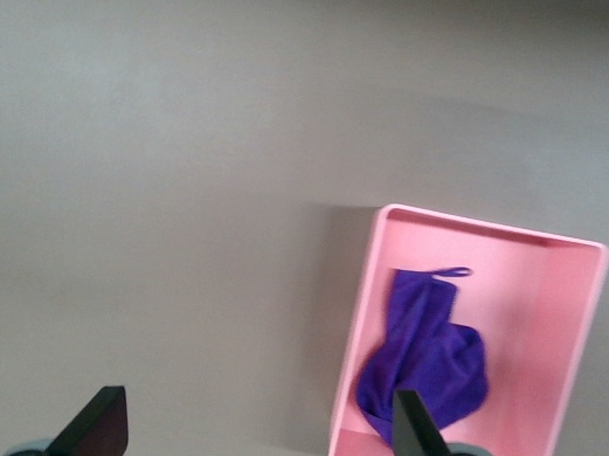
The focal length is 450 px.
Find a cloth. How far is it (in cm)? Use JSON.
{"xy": [423, 356], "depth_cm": 56.9}
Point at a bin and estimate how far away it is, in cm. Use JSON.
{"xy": [555, 339], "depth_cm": 51.4}
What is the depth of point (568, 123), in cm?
54.2
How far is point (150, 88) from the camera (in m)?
0.552
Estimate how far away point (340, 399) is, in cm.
51.8
